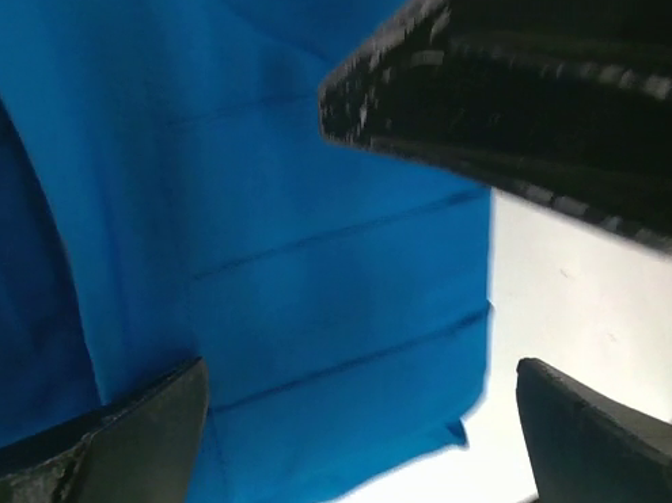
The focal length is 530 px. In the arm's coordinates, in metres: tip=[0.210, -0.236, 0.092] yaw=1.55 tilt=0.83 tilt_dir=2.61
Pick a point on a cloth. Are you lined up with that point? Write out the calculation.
Cloth: pixel (141, 206)
Going straight down, the gripper lands at: (294, 332)
Error right in the image ≈ -0.049 m
Error up in the image ≈ 0.045 m
Image right, in the arm's axes = (cos(yaw), sin(yaw)) = (cos(1.55), sin(1.55)) = (0.021, 1.000)
Image up, in the arm's axes = (-sin(yaw), cos(yaw)) = (-1.000, 0.021)
Move = error right × image right + error up × image up = -0.049 × (0.021, 1.000) + 0.045 × (-1.000, 0.021) = (-0.046, -0.048) m
Goal = tip + move = (0.210, -0.236) + (-0.046, -0.048) = (0.164, -0.284) m
Distance to move = √((-0.046)² + (-0.048)²) = 0.066 m
Lined up (within 0.02 m)? 0.066 ≥ 0.02, so no
